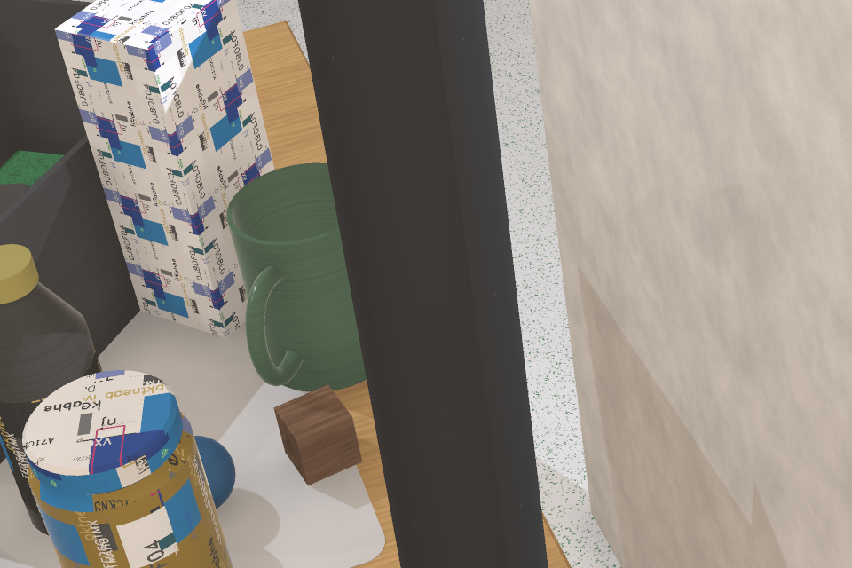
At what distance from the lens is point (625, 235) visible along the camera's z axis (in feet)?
4.243

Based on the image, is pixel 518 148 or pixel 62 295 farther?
pixel 518 148

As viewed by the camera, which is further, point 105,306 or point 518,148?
point 518,148

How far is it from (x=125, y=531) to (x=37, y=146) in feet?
1.765

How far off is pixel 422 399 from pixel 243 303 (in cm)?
57.6

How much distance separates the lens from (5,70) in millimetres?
1168

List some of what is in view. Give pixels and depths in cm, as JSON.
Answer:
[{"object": "jar", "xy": [122, 477], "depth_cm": 70.9}, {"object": "mug", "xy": [295, 280], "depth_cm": 89.9}]

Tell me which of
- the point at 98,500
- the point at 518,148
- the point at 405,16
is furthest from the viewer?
the point at 518,148

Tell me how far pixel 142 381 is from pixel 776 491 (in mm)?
518

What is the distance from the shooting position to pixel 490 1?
2602 millimetres

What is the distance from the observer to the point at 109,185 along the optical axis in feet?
3.186

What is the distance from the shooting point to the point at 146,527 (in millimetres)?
724

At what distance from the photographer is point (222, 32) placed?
0.928m

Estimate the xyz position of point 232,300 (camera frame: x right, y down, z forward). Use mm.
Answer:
(-111, 9, 990)

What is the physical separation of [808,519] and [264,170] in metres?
0.400

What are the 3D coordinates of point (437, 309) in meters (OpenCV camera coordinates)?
(0.003, 0.006, 0.417)

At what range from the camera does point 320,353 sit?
0.928 metres

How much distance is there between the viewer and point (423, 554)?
0.468 metres
